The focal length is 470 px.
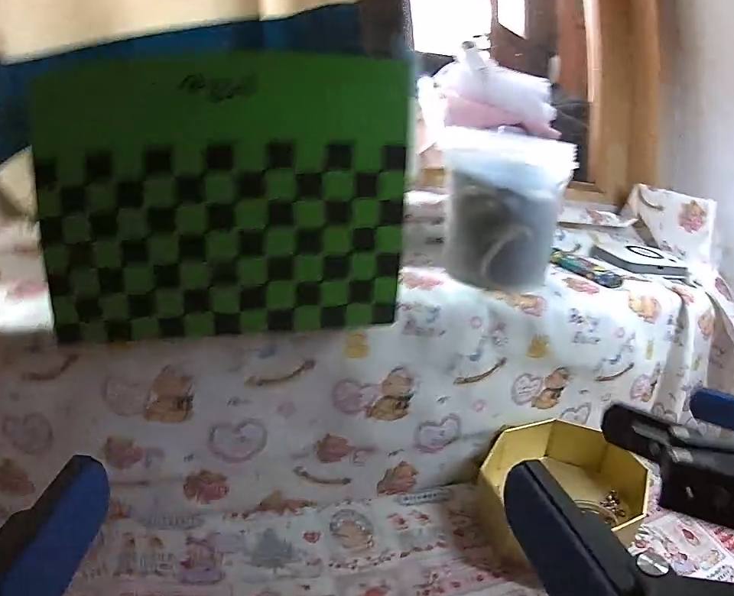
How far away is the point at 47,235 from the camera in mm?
175

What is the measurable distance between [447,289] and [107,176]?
0.21 meters

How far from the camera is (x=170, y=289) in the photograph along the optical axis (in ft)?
0.67

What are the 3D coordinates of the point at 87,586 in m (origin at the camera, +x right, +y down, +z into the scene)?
(-0.157, 0.168, 0.198)

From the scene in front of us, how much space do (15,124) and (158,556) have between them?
0.27m

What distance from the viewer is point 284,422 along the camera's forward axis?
27.4 centimetres

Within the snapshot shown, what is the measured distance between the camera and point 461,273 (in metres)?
0.32

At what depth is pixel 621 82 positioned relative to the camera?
455mm

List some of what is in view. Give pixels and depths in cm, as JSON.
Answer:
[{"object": "green-and-black checkered box", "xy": [222, 212], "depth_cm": 19.8}]

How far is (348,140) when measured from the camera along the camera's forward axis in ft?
0.67

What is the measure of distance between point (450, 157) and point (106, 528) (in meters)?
0.34

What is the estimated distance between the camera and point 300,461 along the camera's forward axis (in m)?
0.29

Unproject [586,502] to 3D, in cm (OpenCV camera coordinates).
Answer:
(16.7, 14.5, 29.6)

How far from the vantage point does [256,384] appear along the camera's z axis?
0.26 meters

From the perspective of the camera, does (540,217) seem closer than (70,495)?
No

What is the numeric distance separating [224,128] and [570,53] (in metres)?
0.87

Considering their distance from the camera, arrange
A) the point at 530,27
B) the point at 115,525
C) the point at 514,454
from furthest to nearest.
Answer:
the point at 530,27 → the point at 514,454 → the point at 115,525

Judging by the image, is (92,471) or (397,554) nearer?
(92,471)
